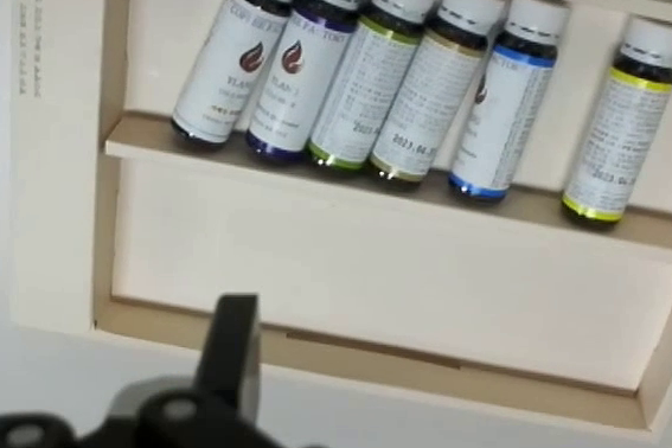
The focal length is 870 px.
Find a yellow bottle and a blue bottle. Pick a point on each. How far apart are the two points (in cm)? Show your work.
Yellow bottle: pixel (621, 140), depth ≈ 32.5 cm
Blue bottle: pixel (510, 98), depth ≈ 32.1 cm
Offset across the image ≈ 4.5 cm
Depth offset = 32.5 − 32.1 = 0.4 cm
Distance = √(offset across the image² + depth offset²) = √(4.5² + 0.4²) = 4.5 cm
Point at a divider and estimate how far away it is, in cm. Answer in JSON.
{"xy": [654, 237], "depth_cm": 34.8}
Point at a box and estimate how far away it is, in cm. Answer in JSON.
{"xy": [377, 266], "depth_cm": 37.5}
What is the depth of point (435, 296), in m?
0.379
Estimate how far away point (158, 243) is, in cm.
37.8
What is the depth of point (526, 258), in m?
0.368
